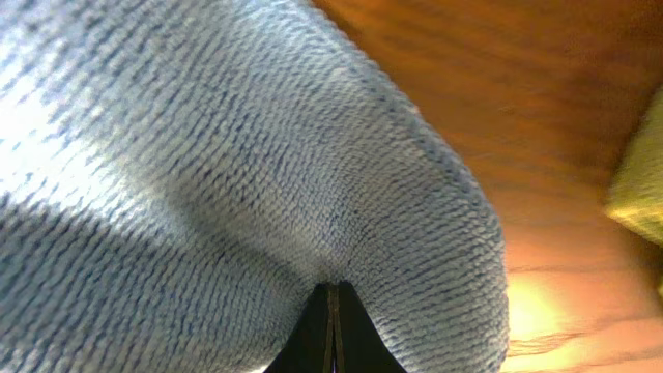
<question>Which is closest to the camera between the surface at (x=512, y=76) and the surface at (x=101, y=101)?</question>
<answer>the surface at (x=101, y=101)</answer>
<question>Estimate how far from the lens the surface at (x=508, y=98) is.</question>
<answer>0.092 meters</answer>
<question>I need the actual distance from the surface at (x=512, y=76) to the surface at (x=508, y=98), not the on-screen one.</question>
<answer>0.006 meters</answer>
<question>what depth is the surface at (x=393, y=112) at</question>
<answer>0.081 meters</answer>
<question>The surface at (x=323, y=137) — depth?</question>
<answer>0.082 meters</answer>
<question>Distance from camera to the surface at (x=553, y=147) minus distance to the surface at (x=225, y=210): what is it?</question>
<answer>0.023 meters</answer>
